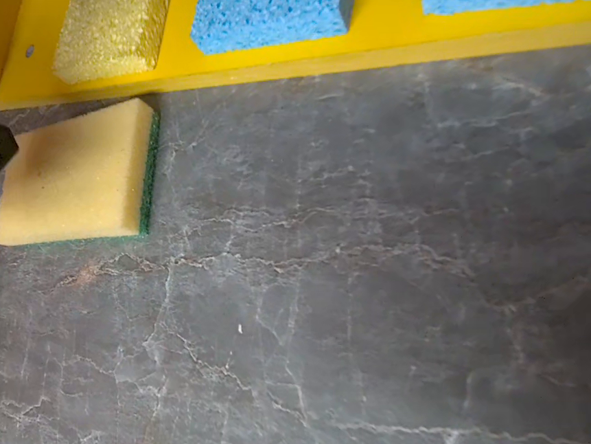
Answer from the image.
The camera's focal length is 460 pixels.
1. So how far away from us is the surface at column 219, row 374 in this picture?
0.205 metres
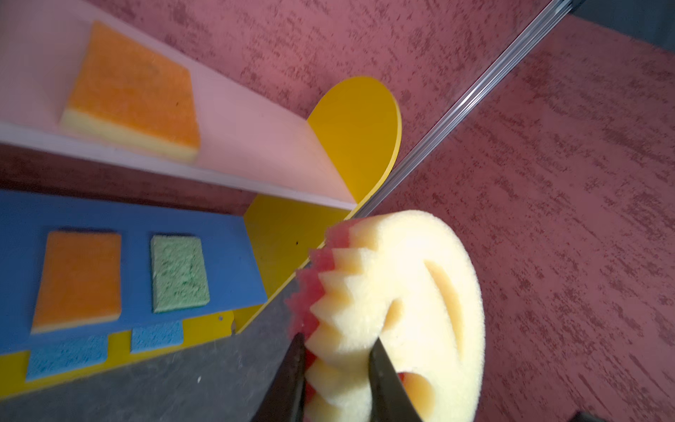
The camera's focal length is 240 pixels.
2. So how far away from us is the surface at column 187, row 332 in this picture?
0.465 metres
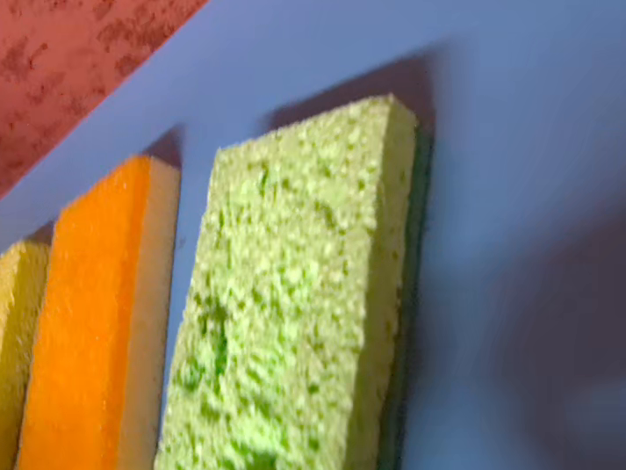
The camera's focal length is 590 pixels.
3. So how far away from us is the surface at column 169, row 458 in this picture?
0.156 metres
